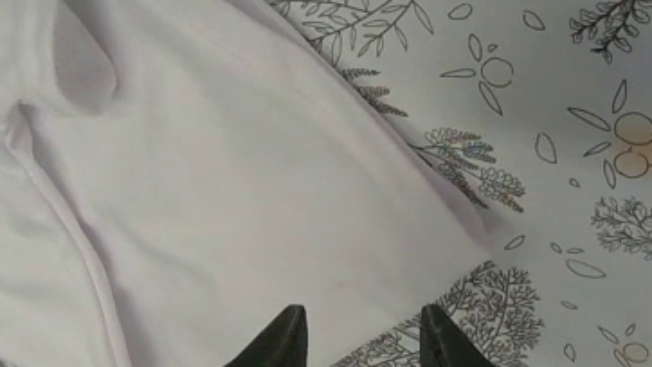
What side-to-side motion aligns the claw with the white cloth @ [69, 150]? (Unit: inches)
Maybe 4.2in left.
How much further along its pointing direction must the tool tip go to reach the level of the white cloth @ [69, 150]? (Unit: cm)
It's 10.4cm.
